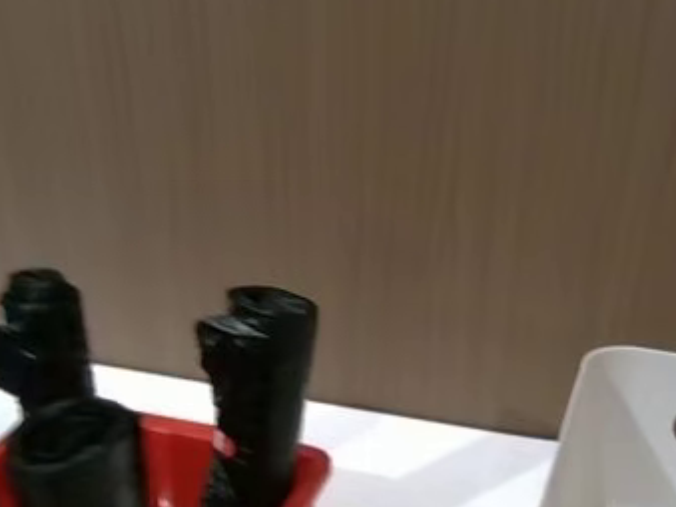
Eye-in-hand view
Find out if the tall white plastic bin located at (643, 456) is farther than 0.2 m from the camera
yes

The spot at pixel (62, 50) from the tall white plastic bin located at (643, 456), distance?
Looks like 0.477 m.

Guess how far the spot at pixel (501, 322) is from the lens.
Around 0.544 m.

Find the depth of the spot at pixel (238, 20).
The depth is 0.535 m.

Estimate the distance that separates the spot at pixel (244, 260) and the spot at pixel (521, 472).
Close to 0.253 m.

Give me the range from the camera to the spot at pixel (395, 420).
0.590 m, roughly.

Please identify which of the spot at pixel (244, 260) and the spot at pixel (296, 452) is nearest the camera.
The spot at pixel (296, 452) is in front.

